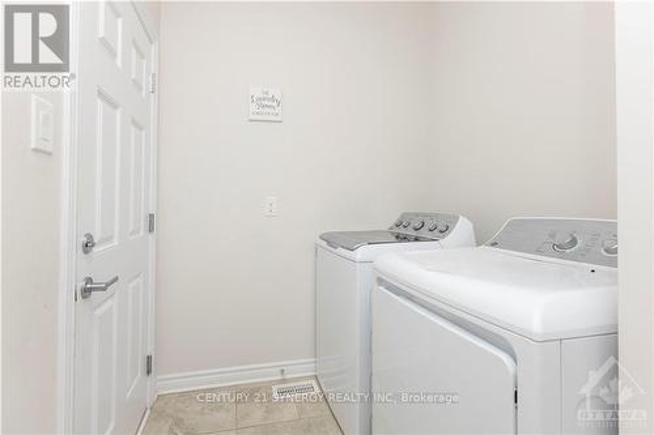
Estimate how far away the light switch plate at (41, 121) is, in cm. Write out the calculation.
Opposite edges: (43, 98), (41, 152)
True size: about 13.1 cm
Size in pixels = sqrt((43 - 41)^2 + (152 - 98)^2) = 54 px
Focal length: about 330 px
Depth = focal length * true size / size in pixels = 330 * 13.1 / 54 = 80.1 cm
